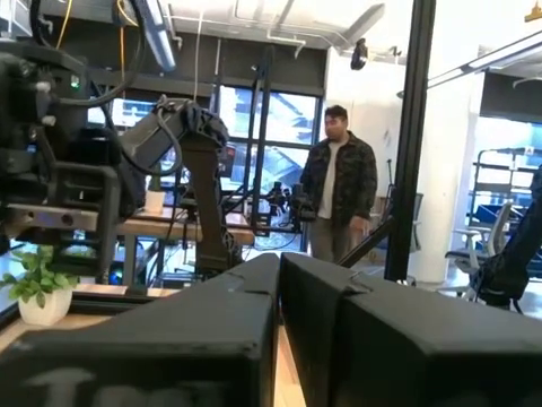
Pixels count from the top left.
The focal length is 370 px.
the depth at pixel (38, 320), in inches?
I'd say 23.6 in.
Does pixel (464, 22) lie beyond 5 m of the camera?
No.
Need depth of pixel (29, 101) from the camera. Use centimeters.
About 19.3 cm from the camera.
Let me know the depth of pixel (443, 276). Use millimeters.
Its depth is about 3983 mm.
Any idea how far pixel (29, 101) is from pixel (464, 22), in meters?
My estimate is 4.386 m.
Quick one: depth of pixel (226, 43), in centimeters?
It's roughly 440.2 cm from the lens.
